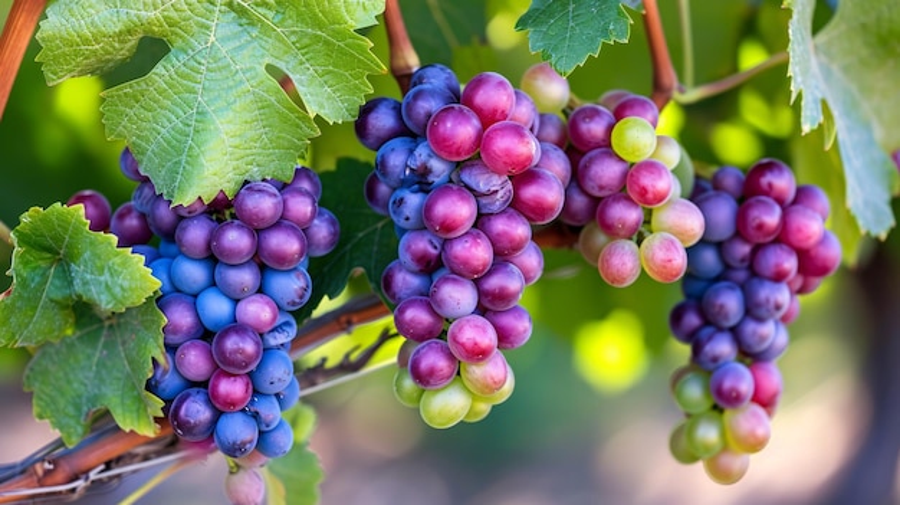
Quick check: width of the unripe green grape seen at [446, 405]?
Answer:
0.015 m
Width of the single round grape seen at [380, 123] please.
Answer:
0.015 m
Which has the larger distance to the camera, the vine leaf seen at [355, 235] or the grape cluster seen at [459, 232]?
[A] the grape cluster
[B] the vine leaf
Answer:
B
